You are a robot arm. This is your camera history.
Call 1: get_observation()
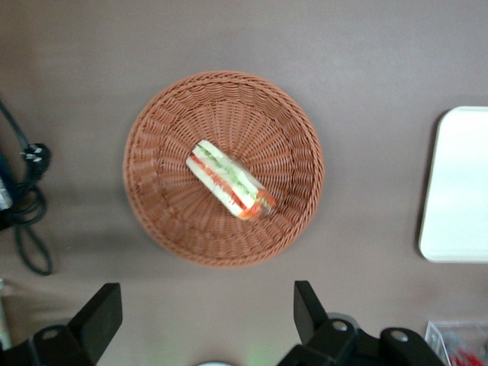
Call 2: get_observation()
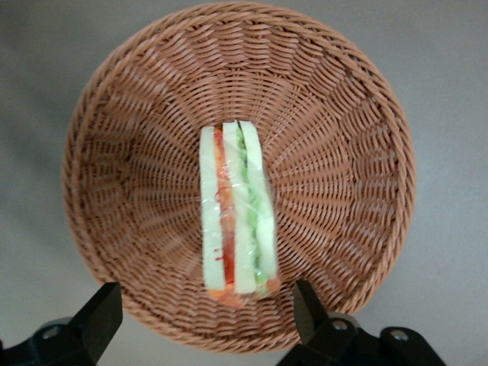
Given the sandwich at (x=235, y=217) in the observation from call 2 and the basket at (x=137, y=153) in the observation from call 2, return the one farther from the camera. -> the basket
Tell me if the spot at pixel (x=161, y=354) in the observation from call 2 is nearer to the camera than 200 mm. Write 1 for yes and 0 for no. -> 0
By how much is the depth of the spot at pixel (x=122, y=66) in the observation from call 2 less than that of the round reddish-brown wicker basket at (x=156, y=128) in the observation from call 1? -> 211 mm
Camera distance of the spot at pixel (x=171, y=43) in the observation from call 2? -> 235 mm
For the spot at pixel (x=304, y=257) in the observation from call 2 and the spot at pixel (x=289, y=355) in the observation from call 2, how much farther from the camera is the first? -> 209 mm
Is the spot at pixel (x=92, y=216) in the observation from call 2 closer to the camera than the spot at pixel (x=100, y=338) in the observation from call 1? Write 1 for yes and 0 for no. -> 0
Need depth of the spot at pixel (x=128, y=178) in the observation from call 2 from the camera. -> 287 mm
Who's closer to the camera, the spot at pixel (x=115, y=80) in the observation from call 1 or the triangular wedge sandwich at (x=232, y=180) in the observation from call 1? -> the triangular wedge sandwich at (x=232, y=180) in the observation from call 1
